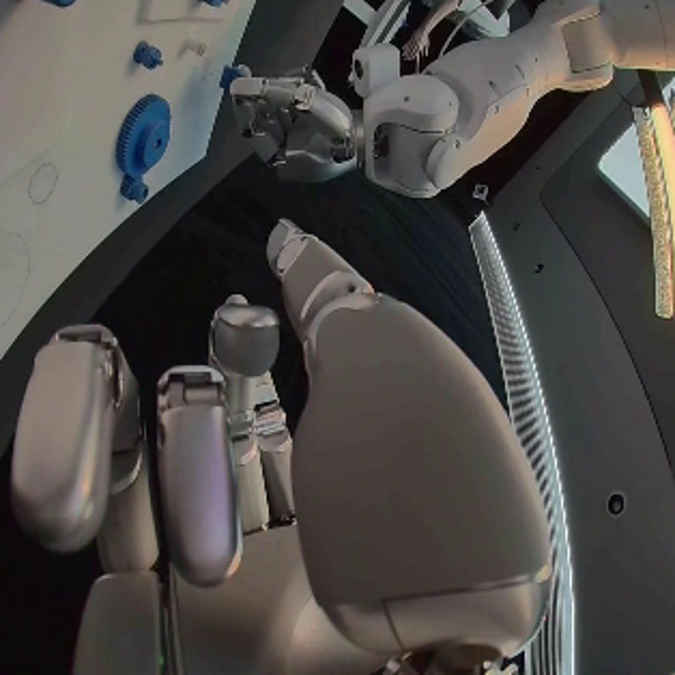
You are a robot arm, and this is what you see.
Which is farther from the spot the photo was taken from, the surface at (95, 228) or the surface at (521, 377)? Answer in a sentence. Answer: The surface at (521, 377) is further.
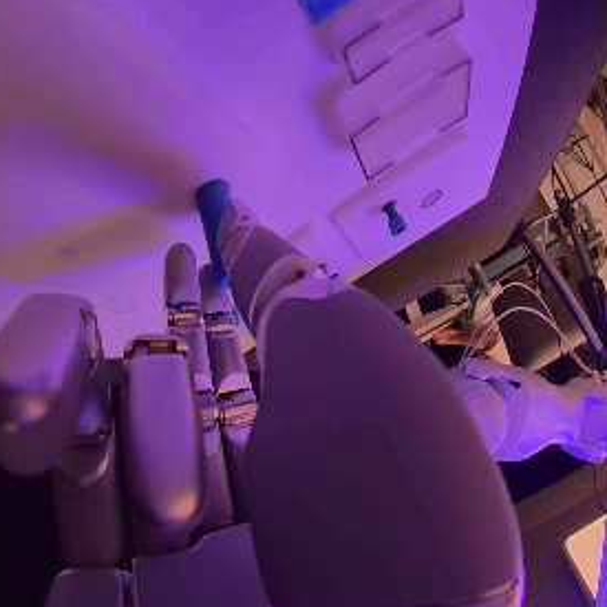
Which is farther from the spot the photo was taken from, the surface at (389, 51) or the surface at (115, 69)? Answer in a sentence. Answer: The surface at (389, 51) is further.
